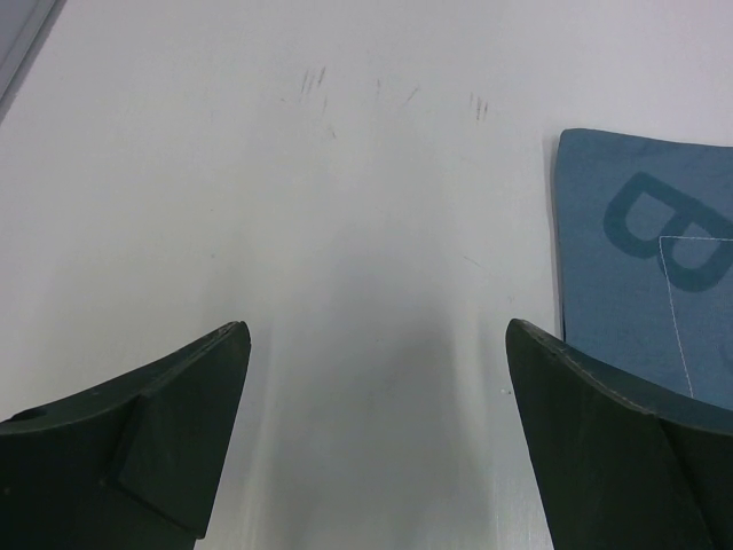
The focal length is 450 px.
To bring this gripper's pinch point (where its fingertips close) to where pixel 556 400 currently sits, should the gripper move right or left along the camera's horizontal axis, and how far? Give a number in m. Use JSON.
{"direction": "right", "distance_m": 0.043}

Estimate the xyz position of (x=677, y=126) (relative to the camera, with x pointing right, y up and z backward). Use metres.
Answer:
(0.156, 0.076, -0.226)

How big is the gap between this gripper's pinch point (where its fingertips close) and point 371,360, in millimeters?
37

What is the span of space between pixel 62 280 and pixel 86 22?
0.17 metres

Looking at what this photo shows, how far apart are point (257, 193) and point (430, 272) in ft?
0.30

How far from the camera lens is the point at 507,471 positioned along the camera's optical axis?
0.542 ft

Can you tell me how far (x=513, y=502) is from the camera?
161 mm

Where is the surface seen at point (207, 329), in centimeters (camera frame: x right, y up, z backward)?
(-7.0, -2.3, -19.0)

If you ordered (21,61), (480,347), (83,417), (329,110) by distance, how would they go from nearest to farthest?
(83,417), (480,347), (329,110), (21,61)

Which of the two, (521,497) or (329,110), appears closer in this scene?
(521,497)

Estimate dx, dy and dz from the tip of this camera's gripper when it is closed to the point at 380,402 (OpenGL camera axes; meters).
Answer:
(0.002, -0.031, -0.027)

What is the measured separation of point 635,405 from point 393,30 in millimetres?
246

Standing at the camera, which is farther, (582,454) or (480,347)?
(480,347)

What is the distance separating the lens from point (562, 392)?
0.337ft

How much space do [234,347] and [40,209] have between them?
0.504ft

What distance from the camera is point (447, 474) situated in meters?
0.17

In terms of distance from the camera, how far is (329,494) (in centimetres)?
16.4

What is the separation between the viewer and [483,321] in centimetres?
18.8

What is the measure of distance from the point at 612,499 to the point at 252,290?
154mm

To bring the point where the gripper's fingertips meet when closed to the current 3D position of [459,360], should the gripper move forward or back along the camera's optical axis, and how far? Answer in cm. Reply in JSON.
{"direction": "forward", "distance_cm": 3.3}

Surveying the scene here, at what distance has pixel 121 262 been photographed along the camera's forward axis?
20.3cm

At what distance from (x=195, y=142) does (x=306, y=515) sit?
0.18 m

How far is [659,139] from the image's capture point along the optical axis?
223 millimetres

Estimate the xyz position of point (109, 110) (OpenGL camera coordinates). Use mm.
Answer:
(-142, 89, -239)

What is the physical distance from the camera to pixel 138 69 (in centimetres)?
25.0

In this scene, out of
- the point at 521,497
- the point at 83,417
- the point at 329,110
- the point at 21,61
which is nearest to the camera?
the point at 83,417

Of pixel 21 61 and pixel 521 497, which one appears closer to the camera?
pixel 521 497
